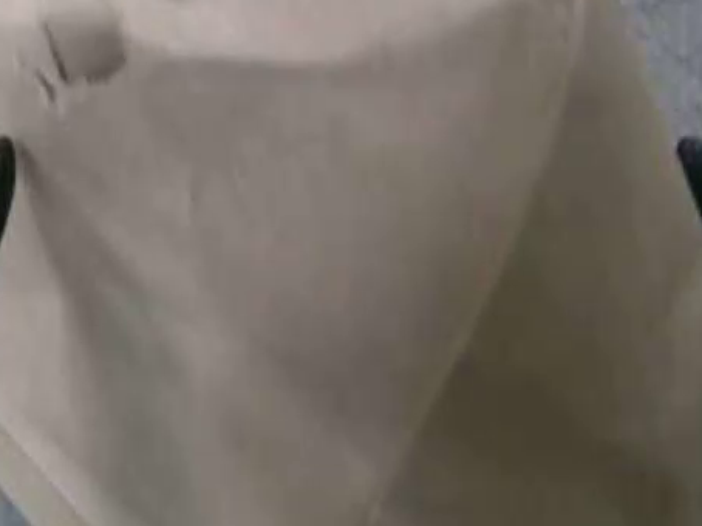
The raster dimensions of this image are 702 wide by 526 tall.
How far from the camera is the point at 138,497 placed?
0.457 ft

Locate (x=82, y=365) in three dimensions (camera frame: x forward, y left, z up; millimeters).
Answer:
(144, 52, -15)

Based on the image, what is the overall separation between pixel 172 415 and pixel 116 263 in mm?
25

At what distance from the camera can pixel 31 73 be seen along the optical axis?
0.498ft

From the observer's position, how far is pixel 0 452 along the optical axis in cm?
13.9

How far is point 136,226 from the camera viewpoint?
0.485 feet

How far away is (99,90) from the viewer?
0.495 ft

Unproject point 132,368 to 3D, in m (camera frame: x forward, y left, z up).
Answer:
(0.144, 0.042, -0.015)

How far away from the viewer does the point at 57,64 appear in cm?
15.2

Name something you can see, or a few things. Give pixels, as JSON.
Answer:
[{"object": "paper", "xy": [229, 110]}]

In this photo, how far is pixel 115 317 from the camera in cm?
14.6

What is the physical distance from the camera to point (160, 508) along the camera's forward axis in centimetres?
13.9
